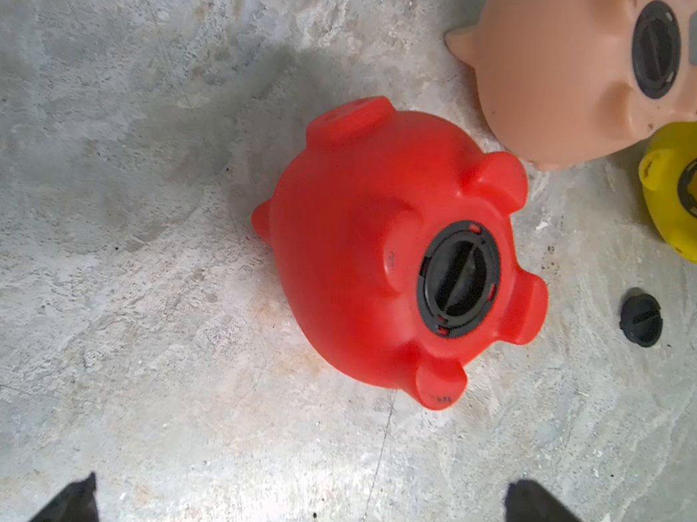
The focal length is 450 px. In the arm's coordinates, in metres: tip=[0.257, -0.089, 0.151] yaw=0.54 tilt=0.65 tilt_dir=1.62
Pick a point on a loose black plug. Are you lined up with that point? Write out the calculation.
Loose black plug: pixel (638, 319)
Spot straight below the gripper: (206, 375)
Offset right in the picture ≈ 0.318 m
Offset up in the picture ≈ 0.018 m
Picture right, in the arm's axes = (cos(yaw), sin(yaw)) = (cos(0.54), sin(0.54)) = (0.858, 0.514)
Picture up, in the arm's axes = (-sin(yaw), cos(yaw)) = (-0.514, 0.858)
Move = offset right × picture right + offset up × picture up = 0.318 × (0.858, 0.514) + 0.018 × (-0.514, 0.858) = (0.264, 0.179) m
Goal = tip + move = (0.257, -0.089) + (0.264, 0.179) = (0.521, 0.090) m
Distance to move = √(0.264² + 0.179²) = 0.319 m
Lined up (within 0.02 m)? 0.319 ≥ 0.02, so no
